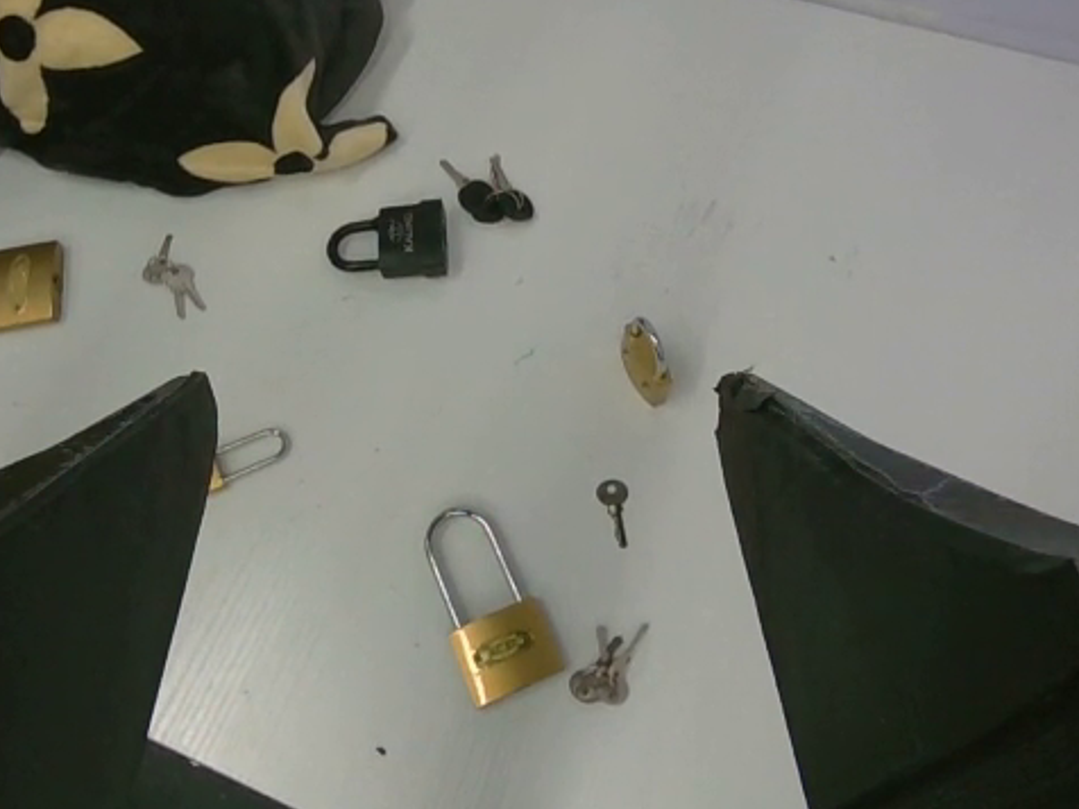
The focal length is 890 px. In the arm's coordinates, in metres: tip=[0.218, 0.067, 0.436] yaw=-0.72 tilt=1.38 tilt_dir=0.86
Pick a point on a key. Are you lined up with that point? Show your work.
Key: at (608, 492)
Where the gripper would land if lowered vertically: (519, 653)
Error right in the picture: about 0.060 m
Error up in the picture: about 0.097 m
Picture right, in the arm's axes = (cos(yaw), sin(yaw)) = (cos(-0.72), sin(-0.72)) = (0.752, -0.659)
Picture up, in the arm's axes = (-sin(yaw), cos(yaw)) = (0.659, 0.752)
Move = error right * picture right + error up * picture up = 0.060 * (0.752, -0.659) + 0.097 * (0.659, 0.752) = (0.109, 0.033) m
Target = tip + move = (0.218, 0.067) + (0.109, 0.033) = (0.327, 0.100) m
Length of the move = sqrt(0.109^2 + 0.033^2) = 0.114 m
Lined up (within 0.02 m)? 0.114 >= 0.02, so no
